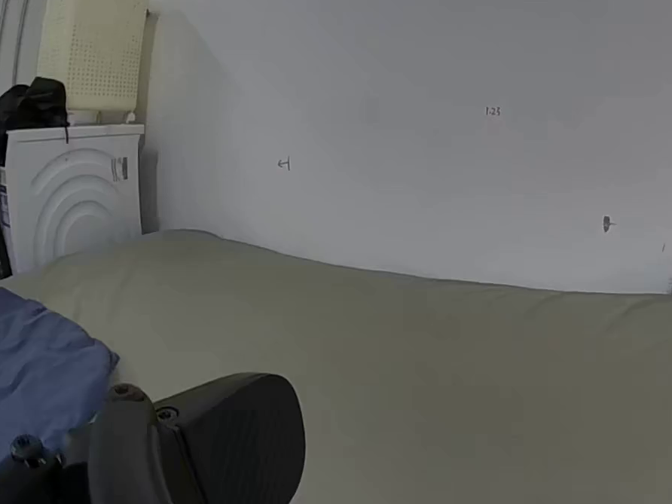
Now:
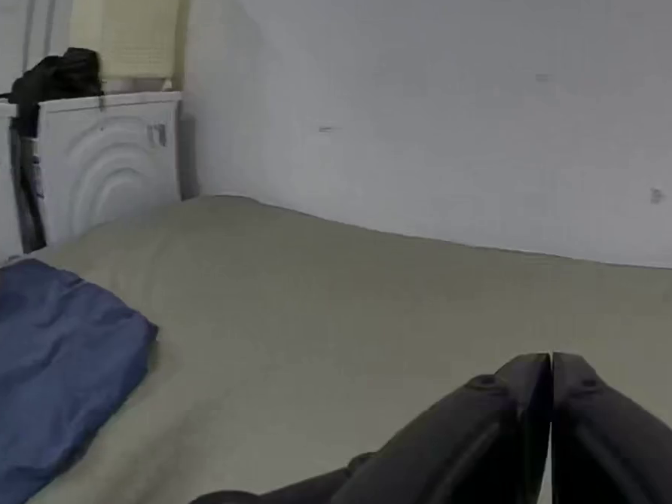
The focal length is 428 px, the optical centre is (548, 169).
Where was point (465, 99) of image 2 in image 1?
[417, 132]
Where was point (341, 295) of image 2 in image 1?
[296, 326]
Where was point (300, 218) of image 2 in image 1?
[258, 252]
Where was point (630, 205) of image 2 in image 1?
[582, 233]
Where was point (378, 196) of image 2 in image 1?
[335, 229]
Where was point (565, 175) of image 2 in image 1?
[516, 206]
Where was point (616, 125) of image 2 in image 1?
[565, 155]
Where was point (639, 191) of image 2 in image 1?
[590, 219]
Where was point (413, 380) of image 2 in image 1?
[362, 406]
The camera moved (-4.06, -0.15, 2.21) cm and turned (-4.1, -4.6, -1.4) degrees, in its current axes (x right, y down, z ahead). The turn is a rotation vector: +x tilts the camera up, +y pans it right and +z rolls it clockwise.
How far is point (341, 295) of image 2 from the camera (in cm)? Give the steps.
Same point in image 1: (296, 326)
Lens distortion: too large to triangulate
Depth by eye ~ 73.3 cm
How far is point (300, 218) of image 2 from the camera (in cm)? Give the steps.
Same point in image 1: (258, 252)
Lens distortion: too large to triangulate
Depth by eye ~ 111.9 cm
